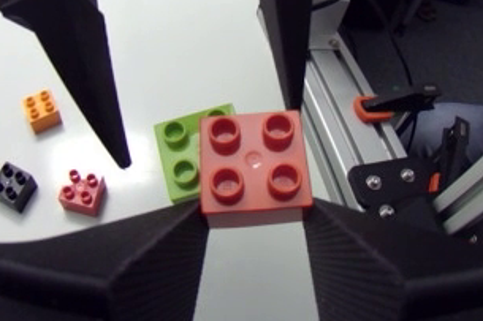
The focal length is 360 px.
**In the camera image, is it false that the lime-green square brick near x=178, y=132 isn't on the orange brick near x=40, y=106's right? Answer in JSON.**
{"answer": "yes"}

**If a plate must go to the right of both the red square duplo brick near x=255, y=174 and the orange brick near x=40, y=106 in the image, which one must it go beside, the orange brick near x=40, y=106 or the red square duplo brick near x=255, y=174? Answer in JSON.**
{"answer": "the red square duplo brick"}

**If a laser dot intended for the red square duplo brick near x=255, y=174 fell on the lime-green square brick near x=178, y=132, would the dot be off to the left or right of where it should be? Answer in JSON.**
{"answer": "left"}

